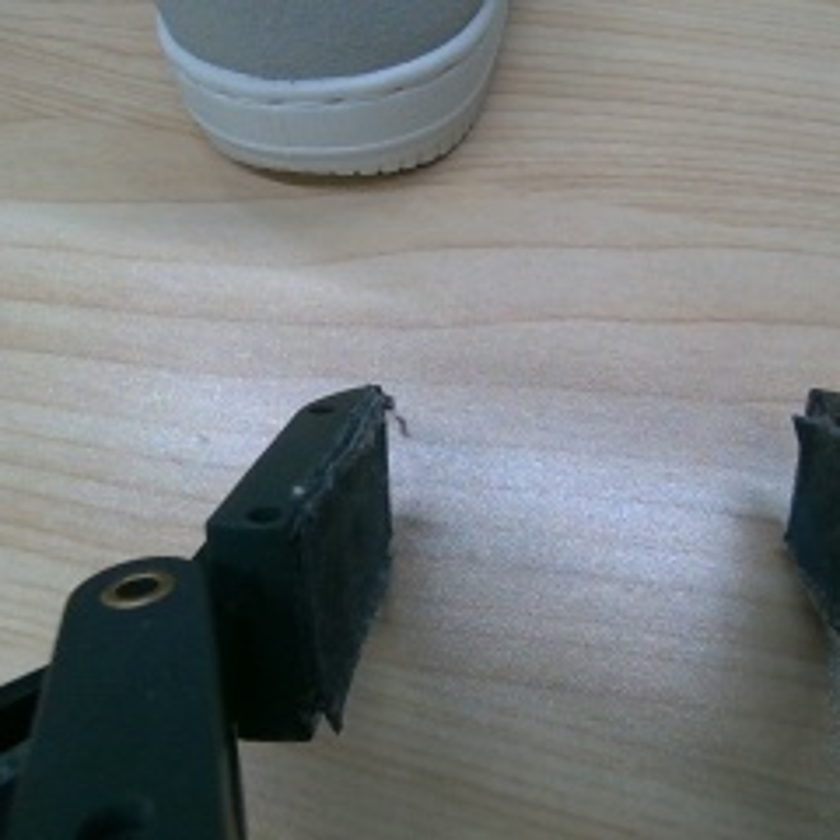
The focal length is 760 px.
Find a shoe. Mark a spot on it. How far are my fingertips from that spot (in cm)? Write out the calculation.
Where the fingertips would meet: pixel (590, 463), depth: about 11.2 cm
Shoe: pixel (334, 85), depth: about 12.0 cm
Forward = object depth - fingertip depth = 12.0 - 11.2 = 0.8 cm
Right of the fingertips: about -4.0 cm
Down from the fingertips: about -5.9 cm
Straight-line distance = sqrt(forward^2 + right^2 + down^2) = sqrt(0.8^2 + (-4.0)^2 + (-5.9)^2) = 7.2 cm
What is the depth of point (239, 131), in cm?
12.9
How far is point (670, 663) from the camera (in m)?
0.100
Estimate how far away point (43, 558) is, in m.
0.106
